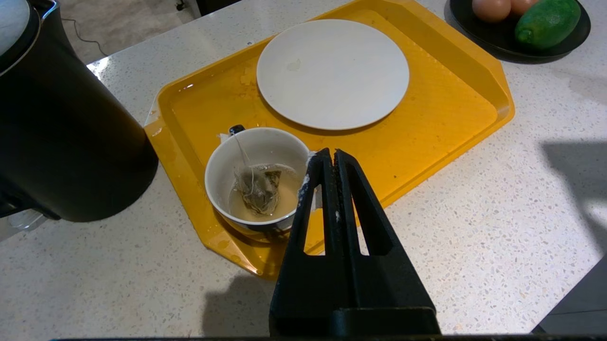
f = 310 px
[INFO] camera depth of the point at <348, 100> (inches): 15.9
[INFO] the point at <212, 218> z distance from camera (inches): 12.1
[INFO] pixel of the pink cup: Not in the image
